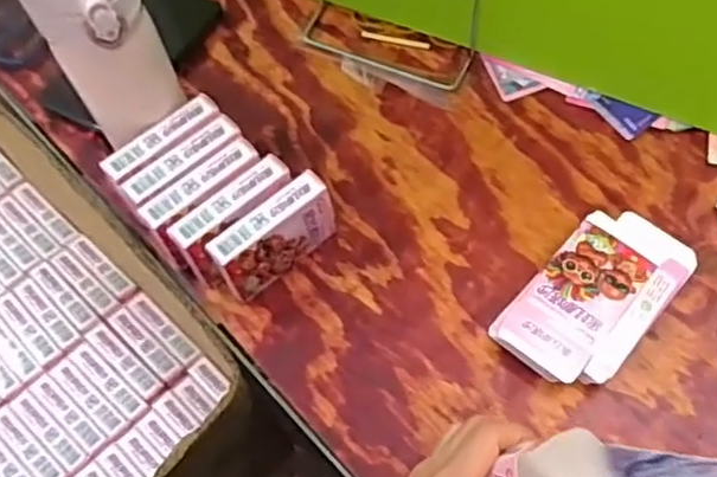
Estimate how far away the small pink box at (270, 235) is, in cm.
53.0
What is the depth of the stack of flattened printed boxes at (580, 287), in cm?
54.1
